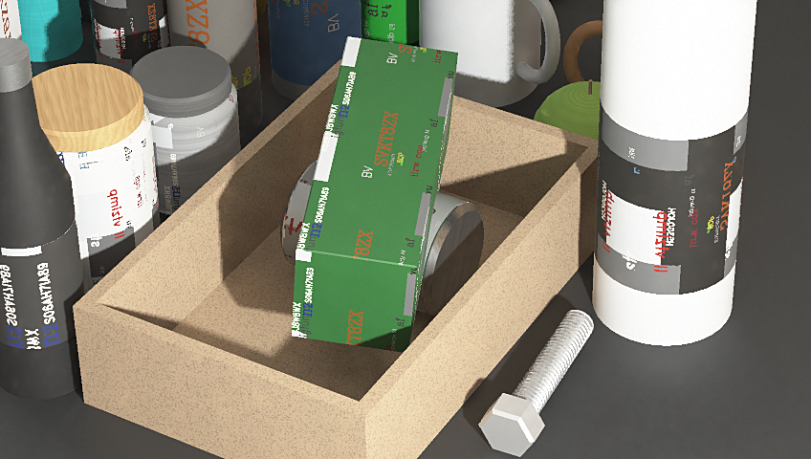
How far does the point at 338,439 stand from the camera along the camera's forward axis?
1424mm

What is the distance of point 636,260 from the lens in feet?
5.021

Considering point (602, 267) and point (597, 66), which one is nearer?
point (602, 267)

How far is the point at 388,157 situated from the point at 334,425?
178mm

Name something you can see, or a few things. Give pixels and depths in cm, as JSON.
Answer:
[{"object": "jar", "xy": [188, 119], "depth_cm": 162.7}, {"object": "bolt", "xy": [536, 388], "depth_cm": 149.6}]

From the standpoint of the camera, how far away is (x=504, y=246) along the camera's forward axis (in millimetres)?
1523

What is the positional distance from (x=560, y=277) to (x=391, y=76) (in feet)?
0.561

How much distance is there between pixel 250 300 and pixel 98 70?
0.176 meters

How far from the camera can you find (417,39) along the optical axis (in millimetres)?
1832

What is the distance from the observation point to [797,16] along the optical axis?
1.862 meters

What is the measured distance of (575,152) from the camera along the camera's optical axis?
1612mm

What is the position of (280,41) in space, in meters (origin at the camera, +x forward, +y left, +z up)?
(1.761, 0.087, 0.131)

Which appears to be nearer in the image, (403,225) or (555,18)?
(403,225)

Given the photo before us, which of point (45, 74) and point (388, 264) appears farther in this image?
point (45, 74)

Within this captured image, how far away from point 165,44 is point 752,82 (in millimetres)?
415

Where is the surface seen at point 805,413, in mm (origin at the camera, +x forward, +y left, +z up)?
(1511, -239, -110)

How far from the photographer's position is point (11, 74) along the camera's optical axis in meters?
1.409

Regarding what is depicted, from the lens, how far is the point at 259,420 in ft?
4.761
